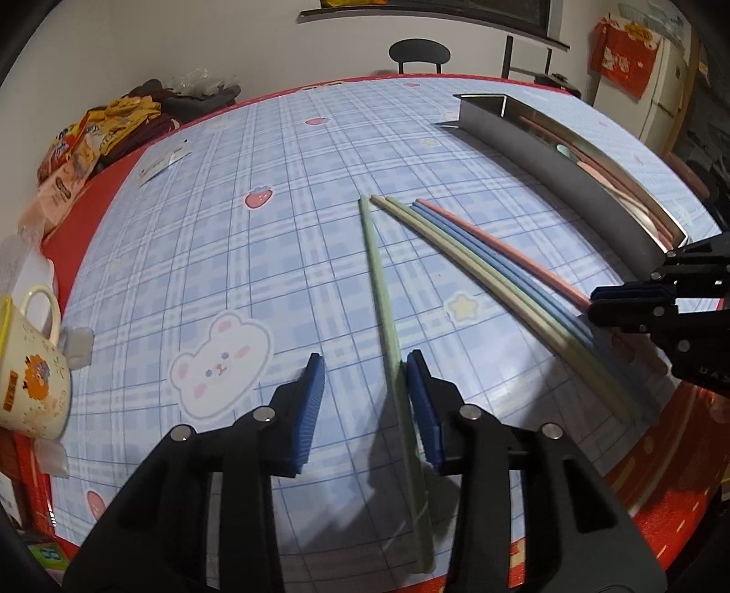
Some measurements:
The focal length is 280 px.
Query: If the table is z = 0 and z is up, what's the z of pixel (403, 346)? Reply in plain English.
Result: Its height is 0.0 cm.
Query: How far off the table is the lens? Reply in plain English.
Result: It's 12.8 cm up.
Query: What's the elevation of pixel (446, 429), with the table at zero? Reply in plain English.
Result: It's 4.5 cm up.
